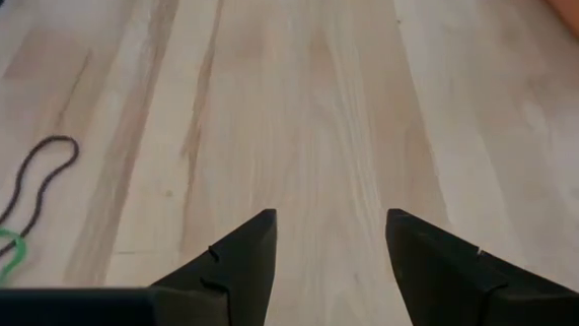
Depth to pixel (x=219, y=17), please. (in cm) Tell me briefly.

34.0 centimetres.

Range to pixel (x=5, y=239)? (in cm) Tell me briefly.

Estimated at 22.3 centimetres.

Based on this photo, what's the distance between pixel (x=5, y=239) and pixel (x=205, y=110)? (in cm) Tell me briefly.

16.2 centimetres or so.

